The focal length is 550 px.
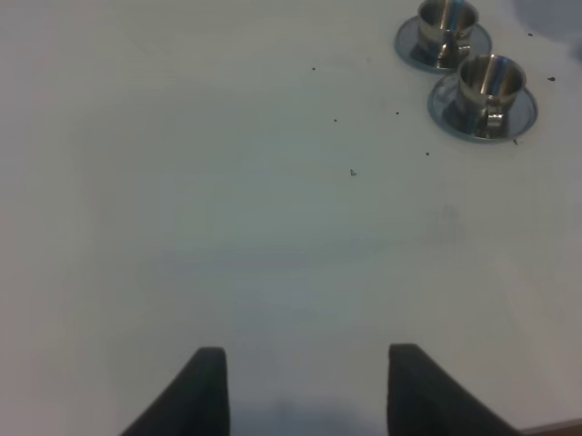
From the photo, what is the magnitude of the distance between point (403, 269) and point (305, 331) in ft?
0.31

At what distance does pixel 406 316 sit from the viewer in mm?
406

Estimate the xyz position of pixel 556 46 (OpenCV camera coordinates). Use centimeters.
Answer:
(29.3, -18.5, 61.6)

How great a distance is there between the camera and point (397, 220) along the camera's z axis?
0.46 meters

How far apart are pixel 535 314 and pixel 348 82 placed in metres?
0.30

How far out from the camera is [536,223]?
1.506ft

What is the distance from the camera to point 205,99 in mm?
571

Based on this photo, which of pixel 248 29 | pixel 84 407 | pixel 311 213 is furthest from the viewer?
pixel 248 29

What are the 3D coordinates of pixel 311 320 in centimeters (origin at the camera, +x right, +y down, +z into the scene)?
(1.6, 7.7, 40.5)

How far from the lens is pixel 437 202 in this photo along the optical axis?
1.561 feet

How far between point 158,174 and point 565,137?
0.38m

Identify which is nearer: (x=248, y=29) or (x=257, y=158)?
(x=257, y=158)

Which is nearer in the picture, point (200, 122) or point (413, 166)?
point (413, 166)

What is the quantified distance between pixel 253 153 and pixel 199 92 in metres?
0.11

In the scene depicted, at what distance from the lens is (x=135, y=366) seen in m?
0.39

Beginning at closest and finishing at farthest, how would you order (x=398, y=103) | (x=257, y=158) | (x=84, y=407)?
(x=84, y=407) → (x=257, y=158) → (x=398, y=103)

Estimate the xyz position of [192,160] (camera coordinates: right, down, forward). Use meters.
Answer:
(-0.091, -0.051, 0.515)

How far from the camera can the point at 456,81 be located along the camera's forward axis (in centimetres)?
55.9

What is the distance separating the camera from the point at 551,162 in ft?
1.65

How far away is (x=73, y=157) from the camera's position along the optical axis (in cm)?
52.2

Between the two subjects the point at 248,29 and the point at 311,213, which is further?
the point at 248,29

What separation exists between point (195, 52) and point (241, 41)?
0.05 meters

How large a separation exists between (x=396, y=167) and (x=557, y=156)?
147 mm
